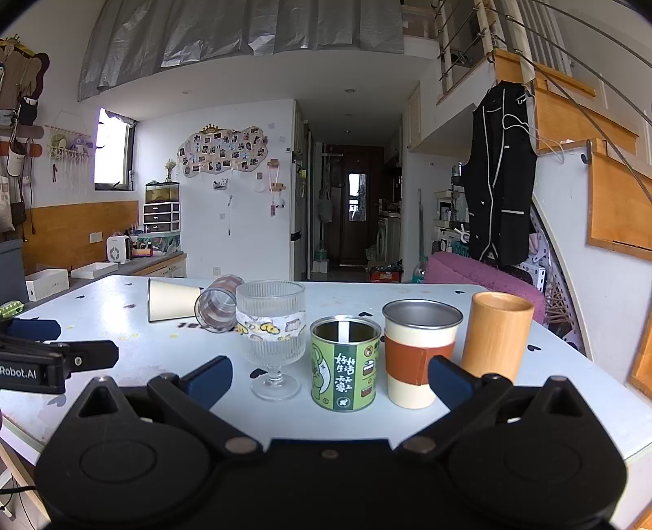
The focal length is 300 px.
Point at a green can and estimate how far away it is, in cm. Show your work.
Location: (351, 346)
Endpoints: (311, 363), (377, 363)
Apparent span = 377 - 311 = 66 px
True span ≈ 6.5 cm
Distance from the camera = focal length · true span / apparent span = 300 · 6.5 / 66 = 29.5 cm
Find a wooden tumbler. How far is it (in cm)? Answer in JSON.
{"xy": [501, 317], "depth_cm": 25.0}
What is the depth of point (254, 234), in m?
2.673
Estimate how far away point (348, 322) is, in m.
0.343
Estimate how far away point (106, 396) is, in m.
0.067
